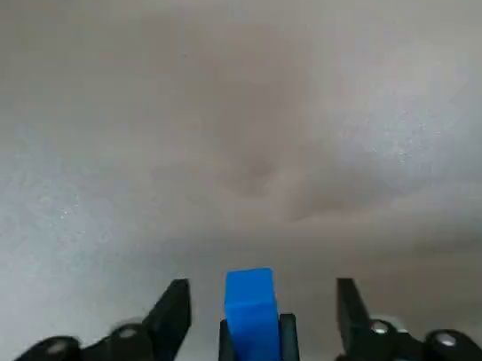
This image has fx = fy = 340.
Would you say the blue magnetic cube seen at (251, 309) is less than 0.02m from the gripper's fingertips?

nope

